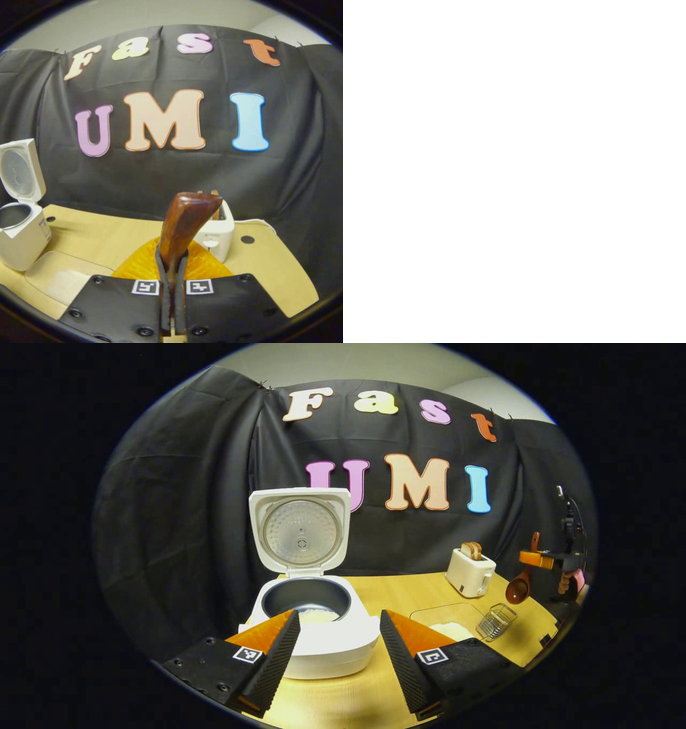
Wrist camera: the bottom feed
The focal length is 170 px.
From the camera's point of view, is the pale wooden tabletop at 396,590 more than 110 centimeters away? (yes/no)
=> No.
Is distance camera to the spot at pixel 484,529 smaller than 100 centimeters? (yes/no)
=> Yes.
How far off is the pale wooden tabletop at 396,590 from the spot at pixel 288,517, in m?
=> 0.512 meters.
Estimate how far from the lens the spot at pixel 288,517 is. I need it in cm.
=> 36.8 centimeters.
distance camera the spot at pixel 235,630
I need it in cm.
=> 62.0 centimeters.
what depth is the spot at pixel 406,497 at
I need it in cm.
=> 73.0 centimeters.
